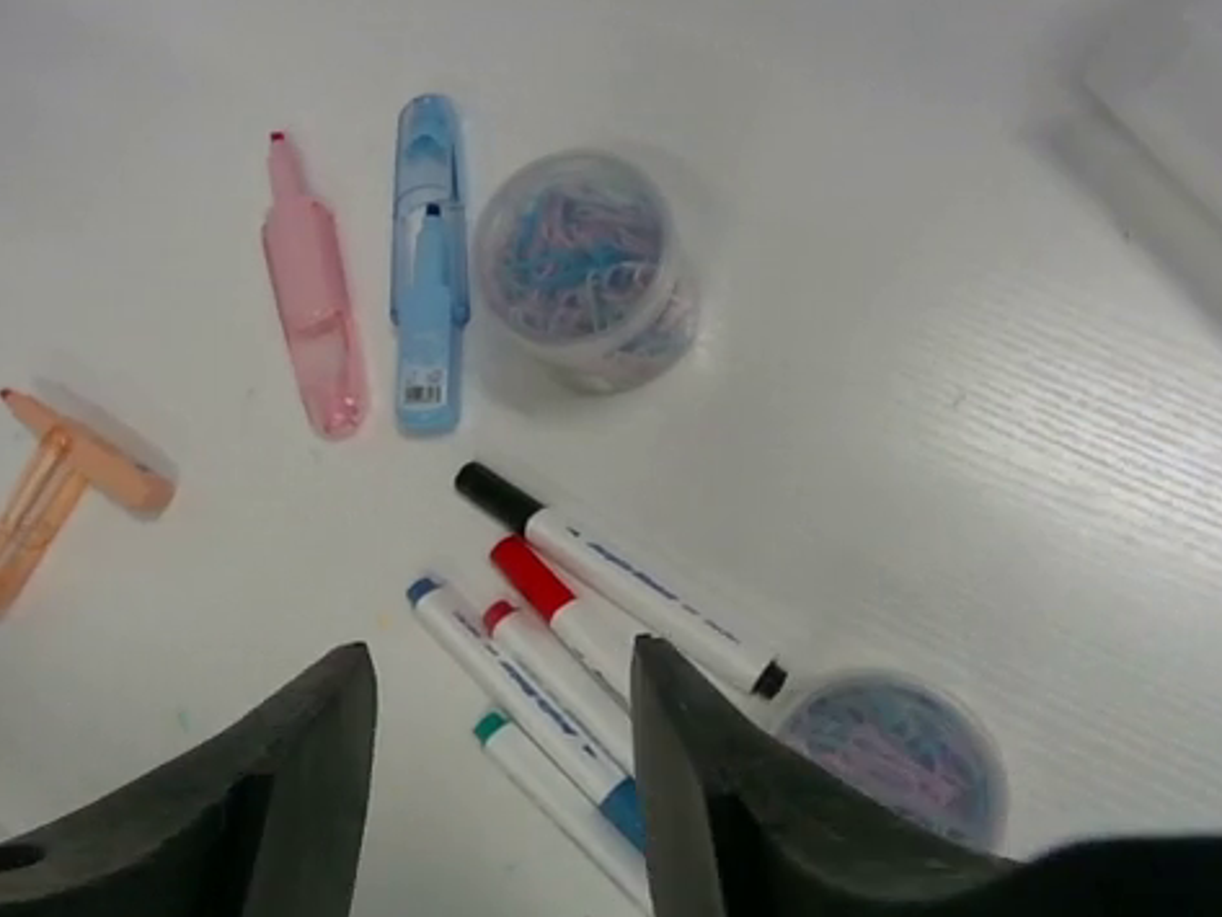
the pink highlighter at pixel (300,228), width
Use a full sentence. The span of the pink highlighter at pixel (300,228) from edge to edge is 2.5 centimeters.
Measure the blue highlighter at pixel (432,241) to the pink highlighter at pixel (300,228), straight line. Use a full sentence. The vector from the blue highlighter at pixel (432,241) to the pink highlighter at pixel (300,228) has a length of 5.1 centimeters.
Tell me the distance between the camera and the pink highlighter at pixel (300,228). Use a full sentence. The depth at the pink highlighter at pixel (300,228) is 36.3 centimeters.
